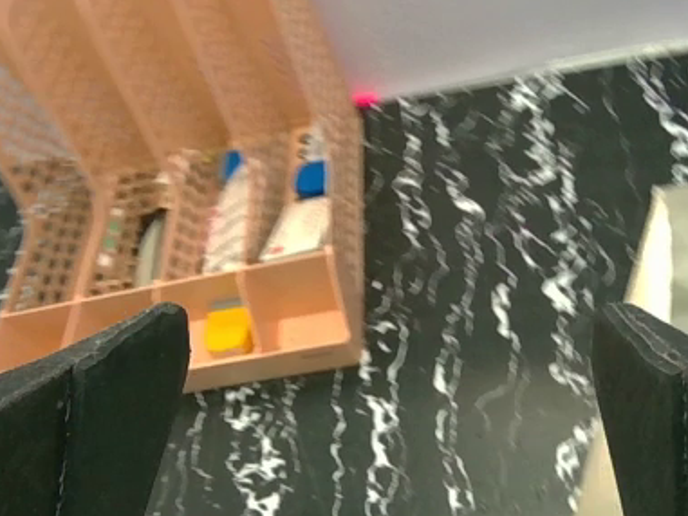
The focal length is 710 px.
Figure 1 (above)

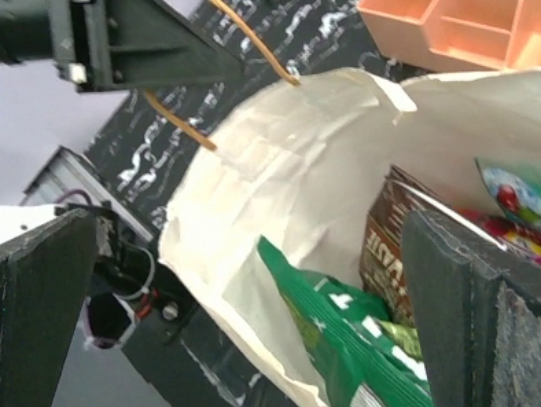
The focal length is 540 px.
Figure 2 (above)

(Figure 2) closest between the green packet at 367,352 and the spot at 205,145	The green packet at 367,352
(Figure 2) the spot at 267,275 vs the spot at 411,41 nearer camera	The spot at 267,275
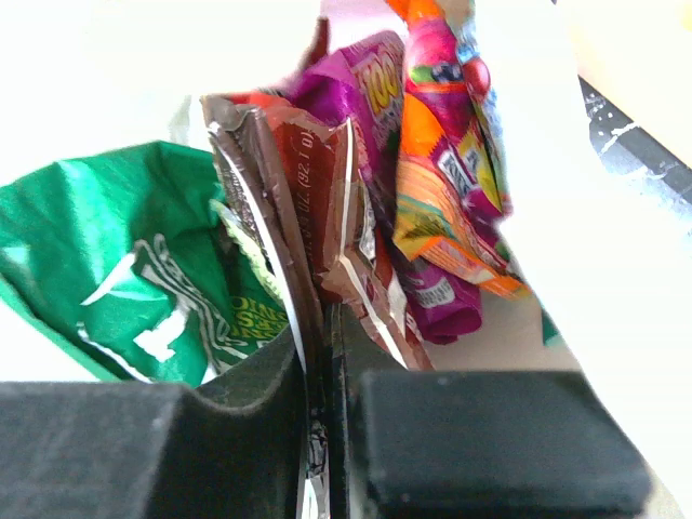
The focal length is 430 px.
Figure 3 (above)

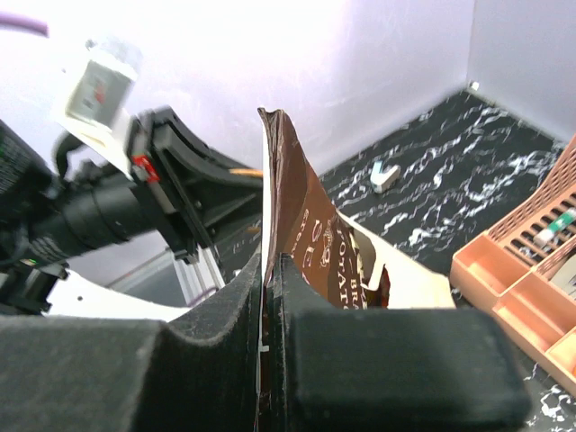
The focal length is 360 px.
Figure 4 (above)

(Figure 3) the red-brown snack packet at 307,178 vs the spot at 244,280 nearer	The red-brown snack packet at 307,178
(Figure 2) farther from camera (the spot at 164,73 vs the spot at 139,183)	The spot at 139,183
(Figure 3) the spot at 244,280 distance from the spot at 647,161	293 mm
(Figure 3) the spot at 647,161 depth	298 mm
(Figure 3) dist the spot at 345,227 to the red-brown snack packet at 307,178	18 mm
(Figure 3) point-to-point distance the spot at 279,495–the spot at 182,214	124 mm
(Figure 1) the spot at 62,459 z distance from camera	101 mm
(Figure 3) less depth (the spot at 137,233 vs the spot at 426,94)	The spot at 137,233
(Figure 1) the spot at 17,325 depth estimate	696 mm
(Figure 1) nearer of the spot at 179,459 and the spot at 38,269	The spot at 179,459
